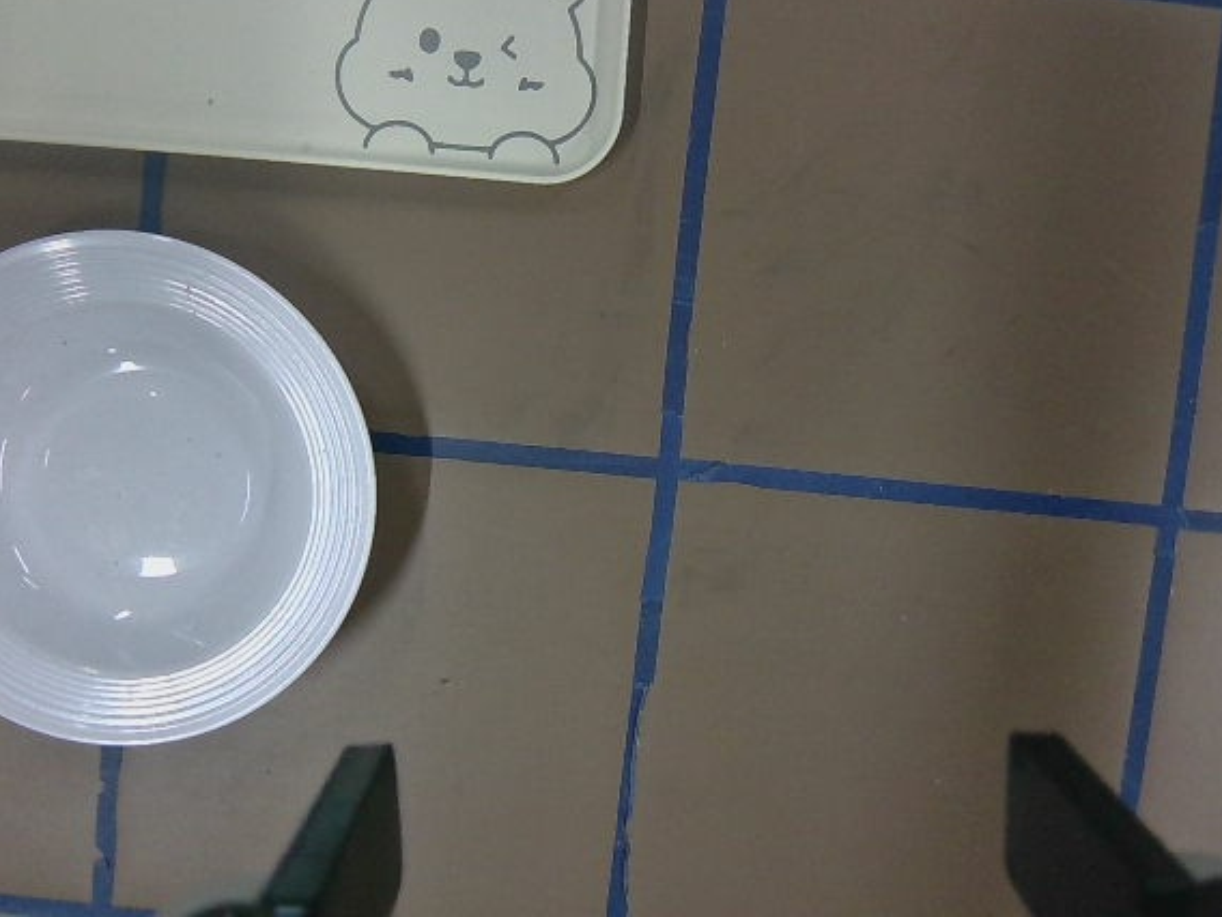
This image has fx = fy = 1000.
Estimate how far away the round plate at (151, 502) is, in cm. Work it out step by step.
Actual span: about 22.1 cm
Opposite edges: (152, 237), (152, 741)
Span in the image = 741 - 237 = 504 px
Depth = focal length * actual span / span in the image = 1000 * 22.1 / 504 = 43.8 cm
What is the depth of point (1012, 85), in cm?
45.4
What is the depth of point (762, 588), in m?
0.47
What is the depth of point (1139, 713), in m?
0.48
